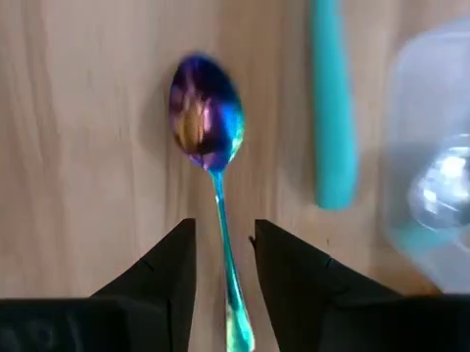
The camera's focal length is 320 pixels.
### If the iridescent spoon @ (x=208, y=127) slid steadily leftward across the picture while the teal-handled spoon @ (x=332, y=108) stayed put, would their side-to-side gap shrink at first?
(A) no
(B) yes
A

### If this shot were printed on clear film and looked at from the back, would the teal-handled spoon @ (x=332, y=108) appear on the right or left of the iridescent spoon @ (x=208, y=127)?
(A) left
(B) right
A

